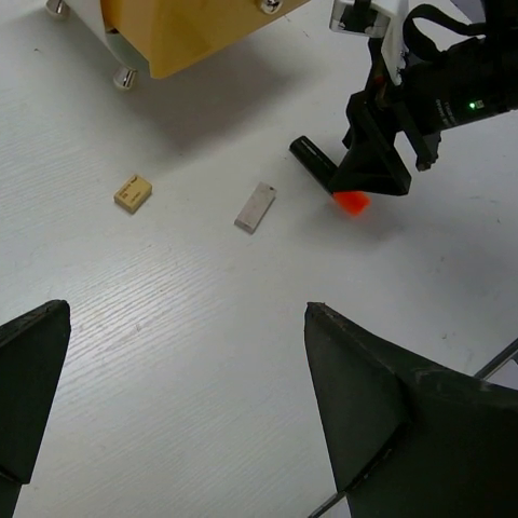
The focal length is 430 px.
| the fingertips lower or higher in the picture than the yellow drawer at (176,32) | Lower |
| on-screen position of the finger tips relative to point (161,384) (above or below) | Above |
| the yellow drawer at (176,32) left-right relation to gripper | Left |
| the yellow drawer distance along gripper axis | 25.8 cm |
